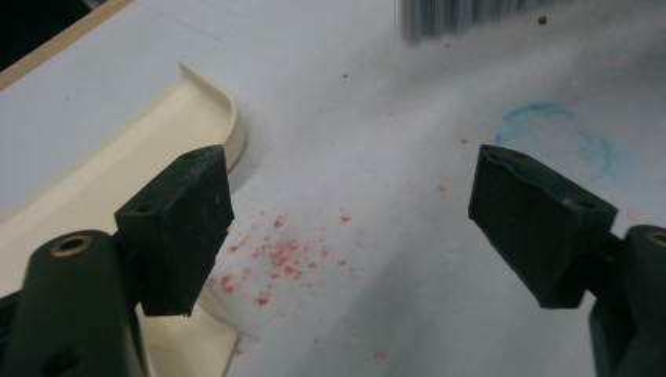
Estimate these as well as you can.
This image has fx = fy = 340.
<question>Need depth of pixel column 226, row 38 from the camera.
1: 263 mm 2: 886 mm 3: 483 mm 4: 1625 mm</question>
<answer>1: 263 mm</answer>
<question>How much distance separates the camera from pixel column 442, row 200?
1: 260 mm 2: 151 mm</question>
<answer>2: 151 mm</answer>
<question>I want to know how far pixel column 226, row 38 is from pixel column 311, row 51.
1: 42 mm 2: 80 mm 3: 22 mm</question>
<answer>2: 80 mm</answer>
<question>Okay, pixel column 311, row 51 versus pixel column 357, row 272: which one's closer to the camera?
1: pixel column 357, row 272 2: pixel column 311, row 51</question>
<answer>1: pixel column 357, row 272</answer>
